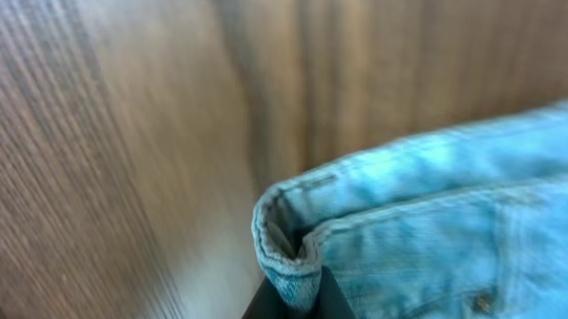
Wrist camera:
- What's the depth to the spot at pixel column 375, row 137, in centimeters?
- About 11.1 cm
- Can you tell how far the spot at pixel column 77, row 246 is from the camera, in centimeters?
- About 13.1 cm
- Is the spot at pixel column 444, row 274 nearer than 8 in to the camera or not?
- Yes
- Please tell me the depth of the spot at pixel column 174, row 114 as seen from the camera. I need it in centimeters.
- About 10.8 cm
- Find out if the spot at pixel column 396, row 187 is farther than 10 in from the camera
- No
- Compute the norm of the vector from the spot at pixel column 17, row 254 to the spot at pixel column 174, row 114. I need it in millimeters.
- About 87 mm
